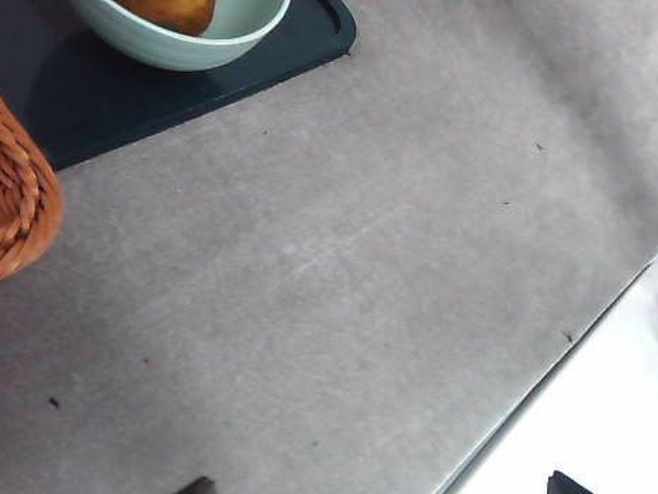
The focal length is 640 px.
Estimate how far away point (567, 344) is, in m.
0.443
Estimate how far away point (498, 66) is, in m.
0.517
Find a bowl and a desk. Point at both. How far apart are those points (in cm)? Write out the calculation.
Bowl: pixel (205, 48), depth ≈ 30.4 cm
Desk: pixel (346, 282), depth ≈ 37.6 cm
Difference in the image plane ≈ 12.2 cm
Depth difference = 37.6 − 30.4 = 7.2 cm
Distance = √(difference in the image plane² + depth difference²) = √(12.2² + 7.2²) = 14.2 cm
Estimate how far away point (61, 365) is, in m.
0.289
